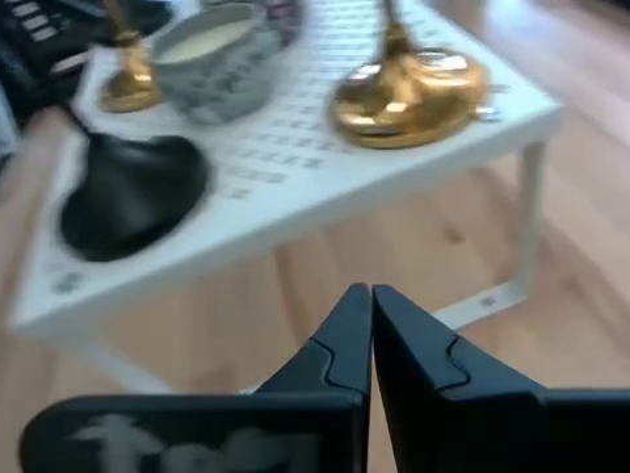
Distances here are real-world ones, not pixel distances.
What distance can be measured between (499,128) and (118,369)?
0.636ft

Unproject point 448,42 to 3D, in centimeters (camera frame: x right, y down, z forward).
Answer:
(6.2, -8.9, 19.4)

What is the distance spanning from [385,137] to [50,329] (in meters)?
0.145

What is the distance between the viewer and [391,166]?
15.5 centimetres

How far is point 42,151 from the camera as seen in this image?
0.582 meters

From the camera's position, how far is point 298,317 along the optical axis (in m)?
0.292

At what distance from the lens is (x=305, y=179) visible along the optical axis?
164 mm

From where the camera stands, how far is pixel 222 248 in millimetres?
160

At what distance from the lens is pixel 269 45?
0.661 ft

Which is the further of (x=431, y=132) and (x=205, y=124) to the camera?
(x=205, y=124)

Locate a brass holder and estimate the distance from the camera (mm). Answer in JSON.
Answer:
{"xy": [408, 96], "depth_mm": 159}

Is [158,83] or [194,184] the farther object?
[158,83]

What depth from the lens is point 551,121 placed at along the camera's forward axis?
150mm

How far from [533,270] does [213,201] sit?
8.05 inches

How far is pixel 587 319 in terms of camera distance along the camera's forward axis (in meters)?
0.234

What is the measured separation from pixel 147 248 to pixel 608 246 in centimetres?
26.7

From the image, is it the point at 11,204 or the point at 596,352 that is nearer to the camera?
the point at 596,352

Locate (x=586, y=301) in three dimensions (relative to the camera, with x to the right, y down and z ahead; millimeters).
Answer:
(160, 38, 241)
